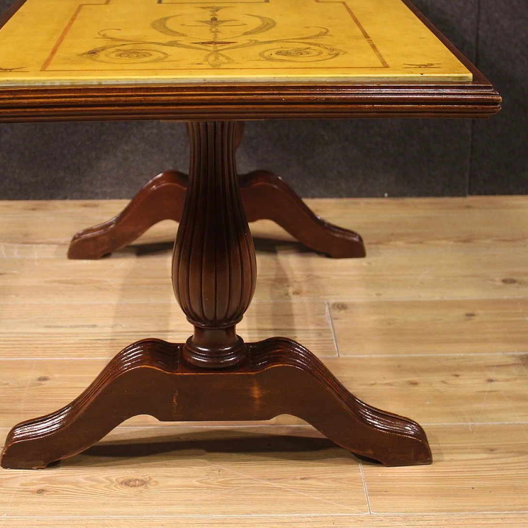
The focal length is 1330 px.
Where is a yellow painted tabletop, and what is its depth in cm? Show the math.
Position in the image: (214, 21)
Edge pixels: (1, 29), (419, 21)
Apparent span = sqrt((419 - 1)^2 + (29 - 21)^2) = 418 px
Real span: about 49.7 cm
Depth = focal length * real span / apparent span = 1330 * 49.7 / 418 = 158.1 cm
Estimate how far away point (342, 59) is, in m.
1.427
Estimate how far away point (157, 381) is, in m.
1.618
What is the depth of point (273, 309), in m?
2.030
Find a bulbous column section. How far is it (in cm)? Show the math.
Position in the image: (212, 248)
Edge pixels: (212, 121), (214, 366)
Apparent span = sqrt((214 - 212)^2 + (366 - 121)^2) = 245 px
Real span: about 29.8 cm
Depth = focal length * real span / apparent span = 1330 * 29.8 / 245 = 161.8 cm
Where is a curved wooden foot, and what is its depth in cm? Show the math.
Position in the image: (216, 399)
Edge pixels: (10, 431), (418, 425)
Apparent span = sqrt((418 - 10)^2 + (431 - 425)^2) = 408 px
Real span: about 50.1 cm
Depth = focal length * real span / apparent span = 1330 * 50.1 / 408 = 163.3 cm
